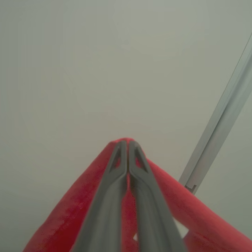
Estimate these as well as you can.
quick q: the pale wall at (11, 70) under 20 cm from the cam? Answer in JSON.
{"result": false}
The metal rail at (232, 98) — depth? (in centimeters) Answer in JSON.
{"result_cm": 43}
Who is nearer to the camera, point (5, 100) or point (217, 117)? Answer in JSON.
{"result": "point (5, 100)"}
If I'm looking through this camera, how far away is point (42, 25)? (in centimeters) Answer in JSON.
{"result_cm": 33}
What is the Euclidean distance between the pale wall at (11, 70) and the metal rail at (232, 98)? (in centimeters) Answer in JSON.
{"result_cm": 51}
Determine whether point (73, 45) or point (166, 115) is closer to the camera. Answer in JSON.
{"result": "point (73, 45)"}
